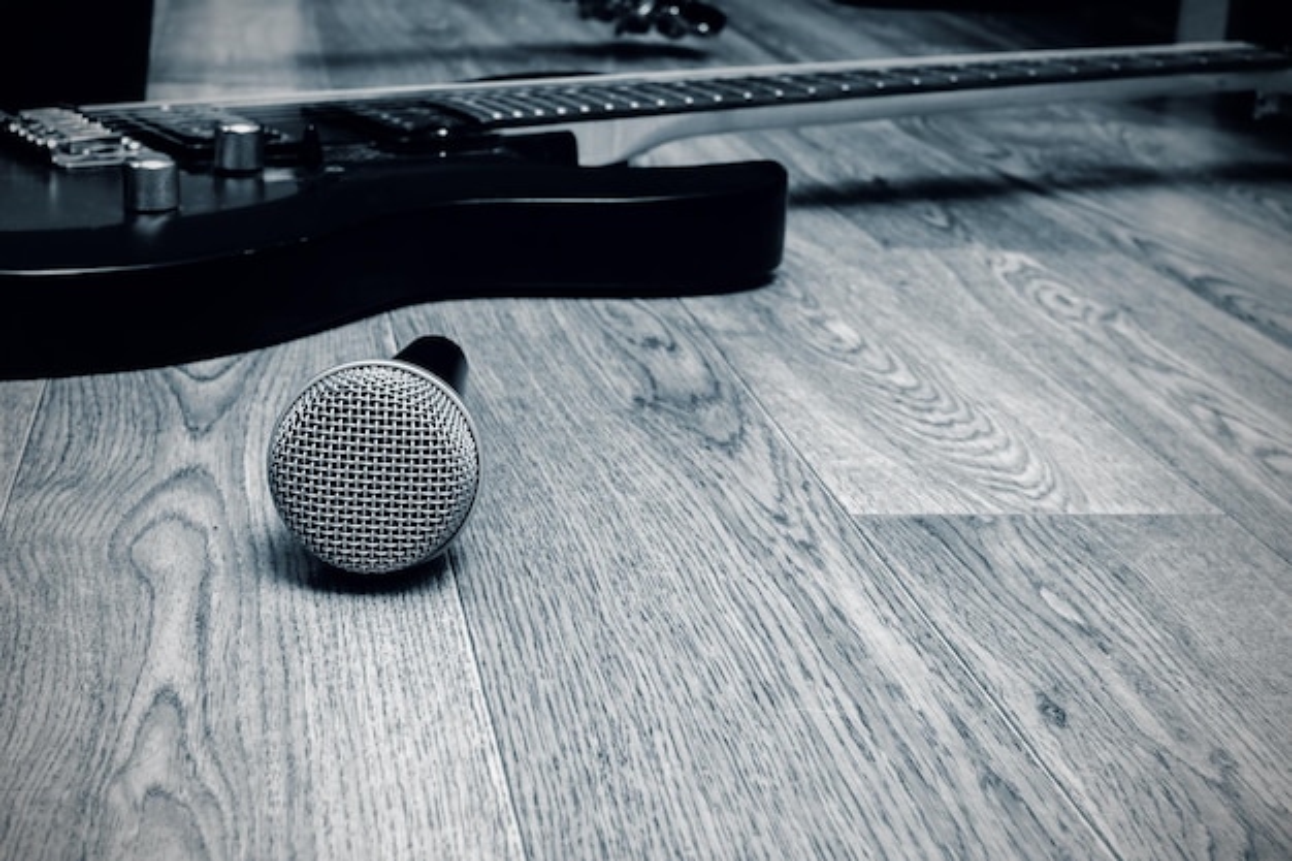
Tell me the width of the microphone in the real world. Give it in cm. The physical width of the microphone comes out to 5.1 cm.
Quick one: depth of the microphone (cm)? In this image, the depth of the microphone is roughly 62.1 cm.
